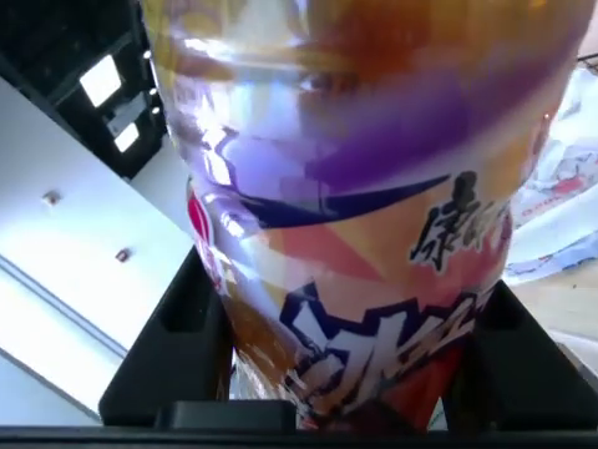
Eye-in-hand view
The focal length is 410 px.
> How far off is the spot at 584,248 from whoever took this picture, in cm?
approximately 40.6 cm
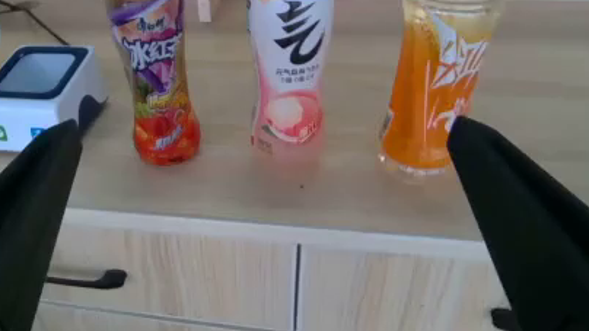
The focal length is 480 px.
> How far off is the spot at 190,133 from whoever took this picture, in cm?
approximately 42.4 cm
